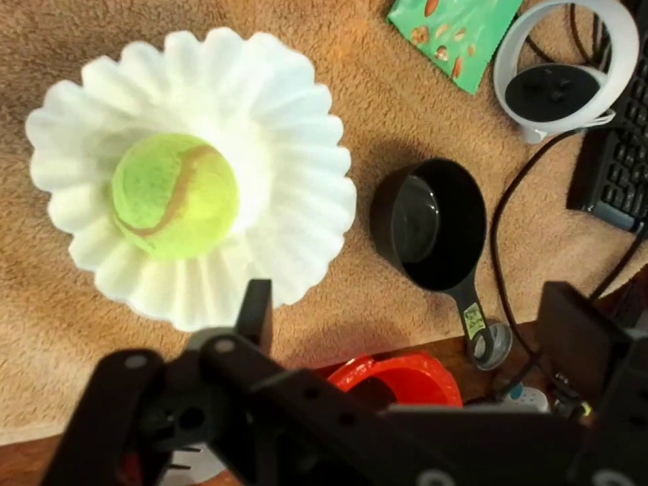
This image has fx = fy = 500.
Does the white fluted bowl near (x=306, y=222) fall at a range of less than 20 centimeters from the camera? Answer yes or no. no
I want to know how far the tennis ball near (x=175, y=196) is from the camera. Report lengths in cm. 23.3 centimeters
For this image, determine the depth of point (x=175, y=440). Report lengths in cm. 11.2 centimeters
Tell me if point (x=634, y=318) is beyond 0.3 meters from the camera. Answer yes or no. yes
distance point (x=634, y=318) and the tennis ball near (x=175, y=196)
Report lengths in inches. 19.4 inches
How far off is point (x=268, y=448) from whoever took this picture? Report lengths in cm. 9.7 centimeters
